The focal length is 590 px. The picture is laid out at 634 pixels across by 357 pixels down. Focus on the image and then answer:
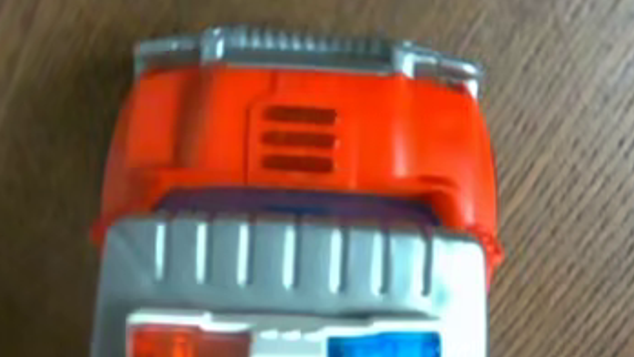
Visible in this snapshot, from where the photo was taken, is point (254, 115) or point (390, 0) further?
point (390, 0)

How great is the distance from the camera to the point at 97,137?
0.119 meters

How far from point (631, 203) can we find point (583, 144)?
0.055 ft

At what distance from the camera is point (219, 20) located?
0.377 ft

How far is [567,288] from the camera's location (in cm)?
12.7

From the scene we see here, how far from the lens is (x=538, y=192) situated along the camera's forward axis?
0.402 ft

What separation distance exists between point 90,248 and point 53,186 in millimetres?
15

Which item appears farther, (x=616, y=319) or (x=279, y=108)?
(x=616, y=319)

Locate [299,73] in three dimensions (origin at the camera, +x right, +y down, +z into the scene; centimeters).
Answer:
(-0.2, -1.5, 8.4)

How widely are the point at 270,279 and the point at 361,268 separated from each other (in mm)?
10

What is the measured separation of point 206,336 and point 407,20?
7.5cm

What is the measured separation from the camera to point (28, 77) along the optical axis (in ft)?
0.382

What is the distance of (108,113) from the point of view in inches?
4.64

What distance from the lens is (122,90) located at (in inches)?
4.61

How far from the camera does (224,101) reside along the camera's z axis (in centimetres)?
8.2

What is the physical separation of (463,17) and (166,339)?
8.3 cm

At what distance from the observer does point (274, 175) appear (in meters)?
0.080

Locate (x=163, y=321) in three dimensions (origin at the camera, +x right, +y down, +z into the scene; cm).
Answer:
(-1.7, 1.6, 6.6)

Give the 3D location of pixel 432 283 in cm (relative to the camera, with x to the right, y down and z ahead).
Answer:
(1.3, 1.2, 6.6)

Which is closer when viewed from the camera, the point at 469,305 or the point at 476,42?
the point at 469,305

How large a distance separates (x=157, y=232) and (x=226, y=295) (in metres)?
0.011
